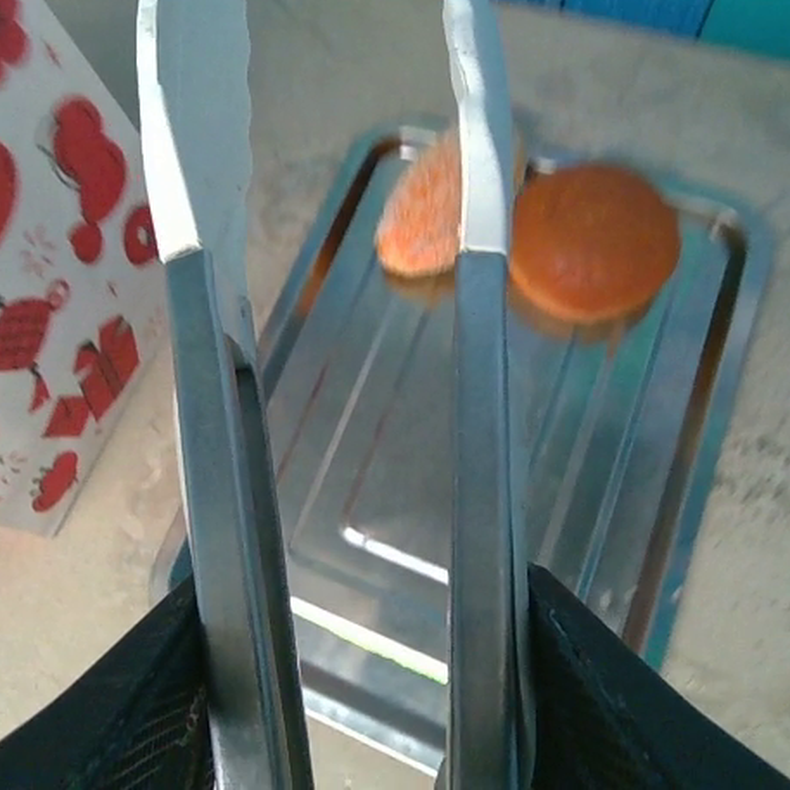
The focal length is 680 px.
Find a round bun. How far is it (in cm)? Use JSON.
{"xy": [593, 229], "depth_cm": 35.9}
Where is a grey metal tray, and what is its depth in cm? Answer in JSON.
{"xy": [621, 419], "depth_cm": 37.0}
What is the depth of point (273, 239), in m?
0.442
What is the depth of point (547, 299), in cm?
37.7
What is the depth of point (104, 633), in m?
0.374
